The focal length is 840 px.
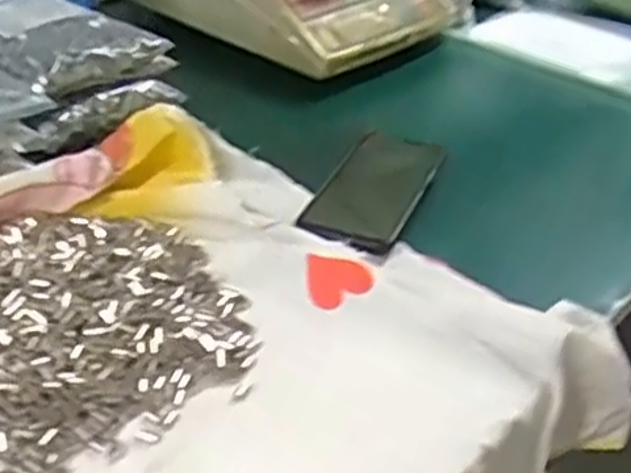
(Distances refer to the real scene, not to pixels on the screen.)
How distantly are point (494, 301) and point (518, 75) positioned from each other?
505 millimetres

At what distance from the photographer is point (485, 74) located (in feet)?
3.362

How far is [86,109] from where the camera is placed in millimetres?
657

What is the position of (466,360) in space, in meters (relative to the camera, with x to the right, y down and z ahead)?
(0.091, 0.075, 0.520)

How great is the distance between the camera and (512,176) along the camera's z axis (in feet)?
3.904

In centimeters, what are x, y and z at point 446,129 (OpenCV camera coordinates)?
(17.8, -14.7, 116.5)

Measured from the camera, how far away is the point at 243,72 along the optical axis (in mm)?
902

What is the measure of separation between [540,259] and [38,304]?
1.014m

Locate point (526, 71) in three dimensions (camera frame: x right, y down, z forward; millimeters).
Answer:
(238, -187, 967)

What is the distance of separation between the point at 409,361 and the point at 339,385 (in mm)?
45

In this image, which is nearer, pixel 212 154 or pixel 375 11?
pixel 212 154

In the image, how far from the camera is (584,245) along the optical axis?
1333 mm

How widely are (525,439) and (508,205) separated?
0.780 metres

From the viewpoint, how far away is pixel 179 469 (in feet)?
1.436

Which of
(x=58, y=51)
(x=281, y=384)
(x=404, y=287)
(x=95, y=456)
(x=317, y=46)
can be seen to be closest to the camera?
(x=95, y=456)

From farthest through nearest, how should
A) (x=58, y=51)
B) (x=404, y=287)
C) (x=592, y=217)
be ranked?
(x=592, y=217) → (x=58, y=51) → (x=404, y=287)

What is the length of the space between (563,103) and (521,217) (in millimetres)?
311

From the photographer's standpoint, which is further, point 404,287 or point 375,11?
point 375,11

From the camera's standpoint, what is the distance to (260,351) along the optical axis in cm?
51.7

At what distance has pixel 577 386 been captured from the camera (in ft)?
1.826

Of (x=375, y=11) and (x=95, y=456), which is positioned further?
(x=375, y=11)

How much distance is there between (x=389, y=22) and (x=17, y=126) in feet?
1.505

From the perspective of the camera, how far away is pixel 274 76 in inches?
34.55
